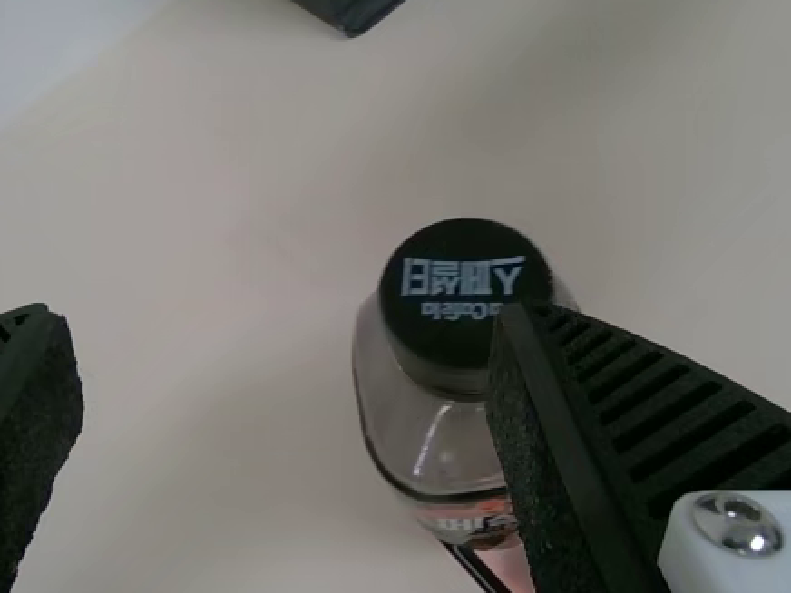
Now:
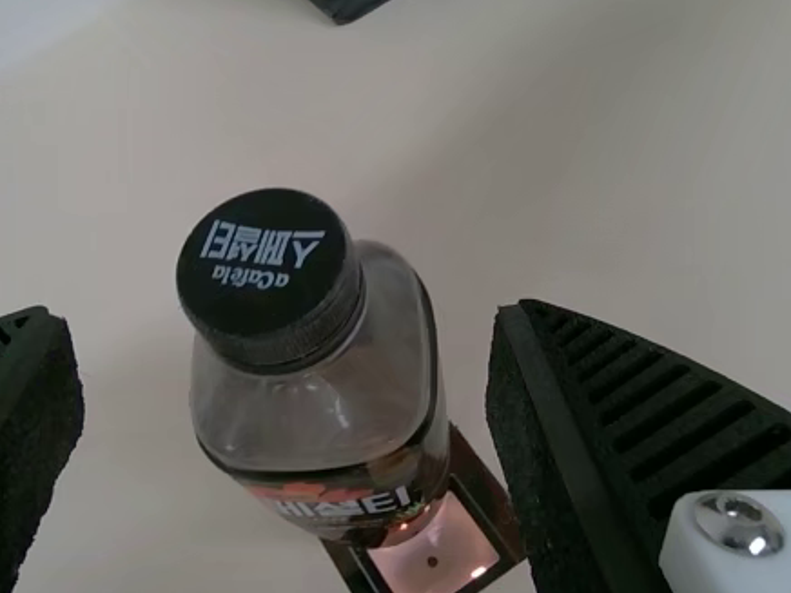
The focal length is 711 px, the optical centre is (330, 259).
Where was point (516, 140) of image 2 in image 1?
[550, 133]
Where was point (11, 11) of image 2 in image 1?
[13, 58]
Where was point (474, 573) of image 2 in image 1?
hidden
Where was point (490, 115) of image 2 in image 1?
[520, 111]
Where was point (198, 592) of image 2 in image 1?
out of view
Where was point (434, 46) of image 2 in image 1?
[450, 49]
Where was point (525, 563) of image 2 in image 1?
hidden
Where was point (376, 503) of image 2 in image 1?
hidden
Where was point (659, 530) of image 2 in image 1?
on the gripper
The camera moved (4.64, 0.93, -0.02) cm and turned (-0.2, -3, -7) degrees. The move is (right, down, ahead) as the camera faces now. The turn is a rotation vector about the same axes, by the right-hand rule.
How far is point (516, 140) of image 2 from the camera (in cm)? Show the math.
In image 1: (550, 133)
Lens distortion: small
Without the rotation = (550, 133) rotated by (0.2, 3, 7) degrees = (606, 159)
Disparity in x = 606 − 516 = 90 px
Pixels from centre = 606 − 330 = 276 px
Depth = (focal length × move right − pixels from centre × move ahead) ÷ disparity = (711 × 4.64 − 276 × (-0.02)) ÷ 90 = (3299.04 − (-5.52)) ÷ 90 = 3304.56 ÷ 90 = 36.7 cm
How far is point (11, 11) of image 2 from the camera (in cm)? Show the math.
In image 1: (13, 58)
Lens distortion: small
Without the rotation = (13, 58) rotated by (0.2, 3, 7) degrees = (82, 25)
Disparity in x = 82 − 11 = 71 px
Pixels from centre = 82 − 330 = -248 px
Depth = (focal length × move right − pixels from centre × move ahead) ÷ disparity = (711 × 4.64 − (-248) × (-0.02)) ÷ 71 = (3299.04 − 4.96) ÷ 71 = 3294.08 ÷ 71 = 46.4 cm
